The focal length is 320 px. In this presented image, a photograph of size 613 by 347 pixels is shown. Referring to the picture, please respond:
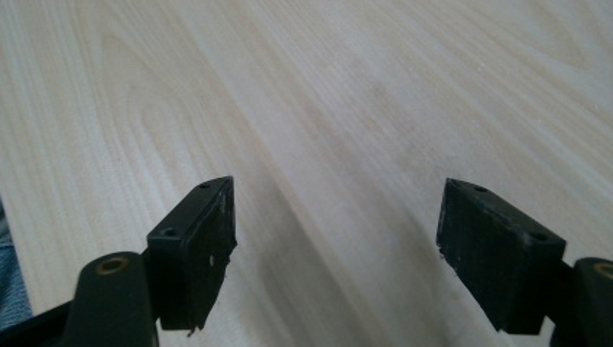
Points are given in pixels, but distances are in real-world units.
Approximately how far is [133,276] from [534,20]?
176 millimetres

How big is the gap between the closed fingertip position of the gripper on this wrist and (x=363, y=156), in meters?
0.024

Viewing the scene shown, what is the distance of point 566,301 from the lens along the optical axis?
6.0 centimetres

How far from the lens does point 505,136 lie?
0.122 meters

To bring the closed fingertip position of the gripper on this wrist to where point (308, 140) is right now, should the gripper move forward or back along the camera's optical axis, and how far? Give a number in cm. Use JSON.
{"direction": "forward", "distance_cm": 1.9}

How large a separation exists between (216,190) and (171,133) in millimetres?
68

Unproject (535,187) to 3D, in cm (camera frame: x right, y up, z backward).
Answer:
(8.5, -0.5, -11.5)

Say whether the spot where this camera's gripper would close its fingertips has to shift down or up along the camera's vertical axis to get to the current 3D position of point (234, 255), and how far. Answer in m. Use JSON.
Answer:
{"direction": "down", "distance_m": 0.025}

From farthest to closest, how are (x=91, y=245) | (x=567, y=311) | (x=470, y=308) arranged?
1. (x=91, y=245)
2. (x=470, y=308)
3. (x=567, y=311)

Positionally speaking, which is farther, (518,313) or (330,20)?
(330,20)

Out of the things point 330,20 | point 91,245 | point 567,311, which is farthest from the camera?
point 330,20

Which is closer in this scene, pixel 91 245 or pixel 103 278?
pixel 103 278

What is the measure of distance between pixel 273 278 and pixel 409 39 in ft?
0.384

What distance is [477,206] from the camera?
7.4 centimetres

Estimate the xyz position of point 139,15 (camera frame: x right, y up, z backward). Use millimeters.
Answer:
(-86, 82, -162)

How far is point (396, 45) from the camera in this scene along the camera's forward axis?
0.140m

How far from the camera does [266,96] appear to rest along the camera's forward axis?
0.458 ft

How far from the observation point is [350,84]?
0.137 m

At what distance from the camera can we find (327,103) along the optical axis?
135 mm

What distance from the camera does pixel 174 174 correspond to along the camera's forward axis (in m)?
0.133

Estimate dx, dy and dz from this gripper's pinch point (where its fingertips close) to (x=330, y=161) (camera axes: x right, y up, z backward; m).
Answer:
(0.001, 0.011, -0.015)

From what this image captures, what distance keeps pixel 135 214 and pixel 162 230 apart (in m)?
0.074

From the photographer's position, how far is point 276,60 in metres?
0.145

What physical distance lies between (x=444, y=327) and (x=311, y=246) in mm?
52

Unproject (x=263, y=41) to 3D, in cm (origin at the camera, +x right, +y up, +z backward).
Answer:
(-2.0, 6.3, -14.9)

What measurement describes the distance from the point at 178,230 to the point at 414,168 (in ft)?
0.295

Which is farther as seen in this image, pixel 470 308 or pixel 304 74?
pixel 304 74
